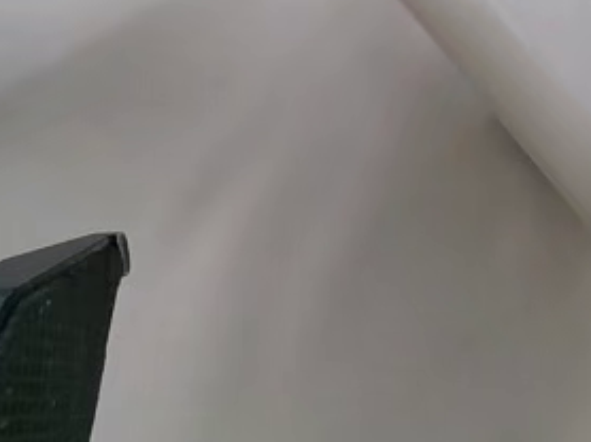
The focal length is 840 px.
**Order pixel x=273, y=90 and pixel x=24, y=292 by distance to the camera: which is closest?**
pixel x=24, y=292

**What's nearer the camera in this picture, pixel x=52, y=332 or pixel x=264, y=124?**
pixel x=52, y=332

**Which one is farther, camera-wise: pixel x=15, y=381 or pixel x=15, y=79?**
pixel x=15, y=79

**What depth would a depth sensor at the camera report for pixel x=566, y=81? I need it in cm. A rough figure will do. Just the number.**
8

